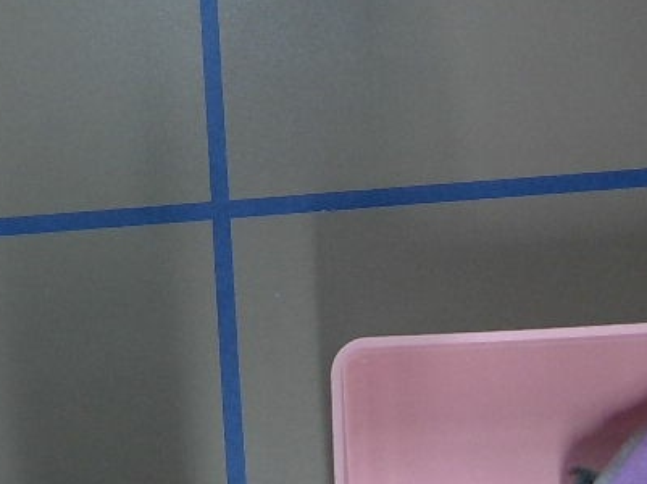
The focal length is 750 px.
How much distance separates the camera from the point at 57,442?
39.3 cm

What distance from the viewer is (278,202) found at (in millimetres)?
411

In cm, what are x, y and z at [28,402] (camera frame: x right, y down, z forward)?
(-16.0, 8.7, 39.4)

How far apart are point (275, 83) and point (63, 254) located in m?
0.152

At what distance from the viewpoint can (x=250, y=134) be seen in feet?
1.357

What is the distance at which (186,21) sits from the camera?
0.418 meters

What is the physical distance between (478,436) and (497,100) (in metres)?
0.182

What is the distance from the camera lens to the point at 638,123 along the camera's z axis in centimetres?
42.3

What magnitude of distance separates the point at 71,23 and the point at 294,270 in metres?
0.191

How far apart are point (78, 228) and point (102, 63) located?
9.5 centimetres

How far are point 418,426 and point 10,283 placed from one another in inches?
9.21

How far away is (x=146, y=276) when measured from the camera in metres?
0.404

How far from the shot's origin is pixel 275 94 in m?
0.416

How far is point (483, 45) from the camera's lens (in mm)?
423

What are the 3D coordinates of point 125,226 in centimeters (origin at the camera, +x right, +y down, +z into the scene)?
(-11.0, -0.8, 40.6)

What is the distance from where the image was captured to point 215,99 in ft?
1.361

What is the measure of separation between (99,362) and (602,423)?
0.268 metres

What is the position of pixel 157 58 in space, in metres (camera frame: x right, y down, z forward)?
(-0.094, -0.104, 0.415)
